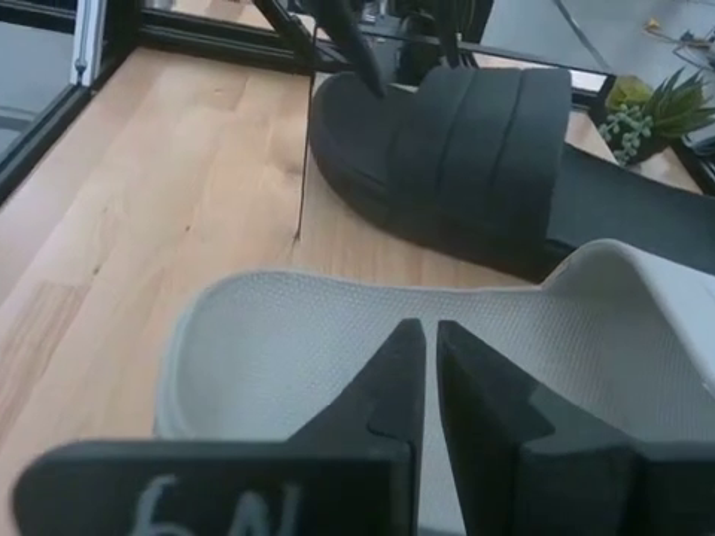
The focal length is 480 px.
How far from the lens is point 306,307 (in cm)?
15.6

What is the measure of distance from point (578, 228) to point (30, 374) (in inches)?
12.74

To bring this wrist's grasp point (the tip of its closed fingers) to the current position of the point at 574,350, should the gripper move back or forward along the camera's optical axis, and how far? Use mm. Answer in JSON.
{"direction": "forward", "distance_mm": 46}

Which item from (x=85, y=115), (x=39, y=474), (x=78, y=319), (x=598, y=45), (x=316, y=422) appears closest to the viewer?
(x=39, y=474)

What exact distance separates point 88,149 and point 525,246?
0.42 m

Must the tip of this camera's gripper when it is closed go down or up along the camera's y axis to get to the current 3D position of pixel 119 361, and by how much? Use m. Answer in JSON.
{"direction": "down", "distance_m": 0.042}

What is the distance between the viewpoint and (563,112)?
20.0 centimetres

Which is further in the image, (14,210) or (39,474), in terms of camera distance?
(14,210)

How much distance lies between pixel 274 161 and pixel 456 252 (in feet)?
1.04

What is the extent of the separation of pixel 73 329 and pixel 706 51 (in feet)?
13.96

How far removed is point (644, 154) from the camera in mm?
570

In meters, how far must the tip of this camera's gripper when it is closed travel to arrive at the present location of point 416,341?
0.02

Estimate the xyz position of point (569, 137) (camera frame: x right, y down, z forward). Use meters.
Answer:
(0.141, -0.087, 0.311)

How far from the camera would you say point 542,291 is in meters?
0.17

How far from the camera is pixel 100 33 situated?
538 mm

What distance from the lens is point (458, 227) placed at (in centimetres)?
20.6

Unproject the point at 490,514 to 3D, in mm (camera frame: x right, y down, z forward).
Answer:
(20, 37, 72)

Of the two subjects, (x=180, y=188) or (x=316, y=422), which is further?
(x=180, y=188)

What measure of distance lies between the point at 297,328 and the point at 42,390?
232mm

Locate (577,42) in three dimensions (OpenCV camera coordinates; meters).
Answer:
(1.479, -1.518, 3.129)

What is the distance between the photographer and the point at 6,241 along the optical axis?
373mm

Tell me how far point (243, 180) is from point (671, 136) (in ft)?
1.62

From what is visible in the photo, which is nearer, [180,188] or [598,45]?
[180,188]

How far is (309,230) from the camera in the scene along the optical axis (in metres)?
0.22

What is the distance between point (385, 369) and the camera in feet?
0.26

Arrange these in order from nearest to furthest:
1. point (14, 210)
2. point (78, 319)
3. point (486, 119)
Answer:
1. point (486, 119)
2. point (78, 319)
3. point (14, 210)

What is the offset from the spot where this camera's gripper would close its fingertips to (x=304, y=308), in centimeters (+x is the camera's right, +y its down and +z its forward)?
(-3.4, -0.5, 4.7)
